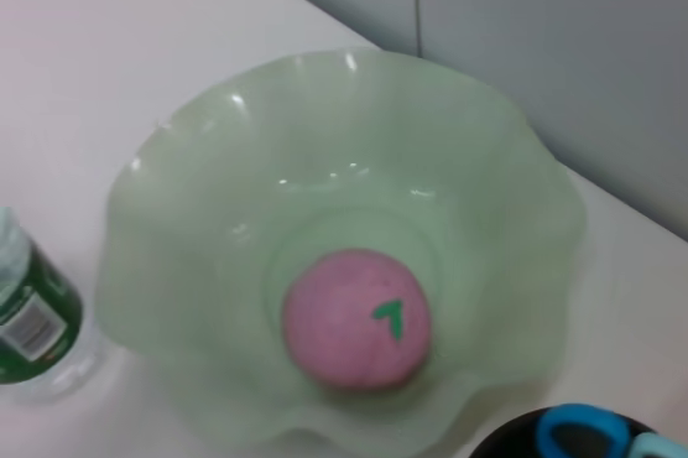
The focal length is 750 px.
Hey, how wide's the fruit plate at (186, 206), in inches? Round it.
about 8in

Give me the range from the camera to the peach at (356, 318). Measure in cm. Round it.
about 31cm

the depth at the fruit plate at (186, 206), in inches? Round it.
about 15in

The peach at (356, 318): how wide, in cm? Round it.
about 6cm

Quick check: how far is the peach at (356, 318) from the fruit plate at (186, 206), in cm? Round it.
about 12cm

